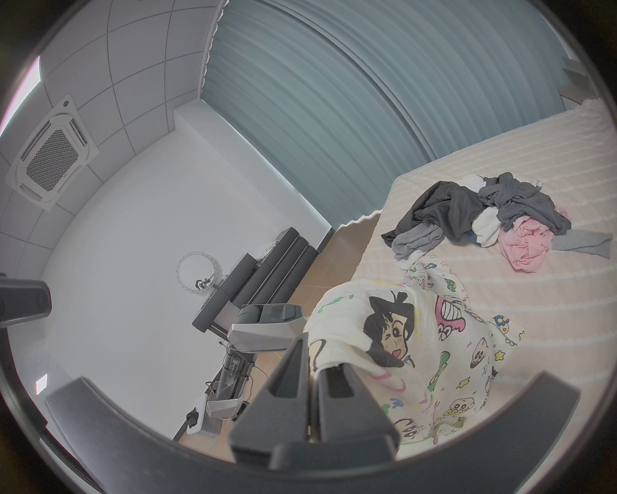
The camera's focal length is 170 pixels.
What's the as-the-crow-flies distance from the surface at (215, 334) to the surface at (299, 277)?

1332 mm

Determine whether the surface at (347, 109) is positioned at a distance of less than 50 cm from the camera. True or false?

false

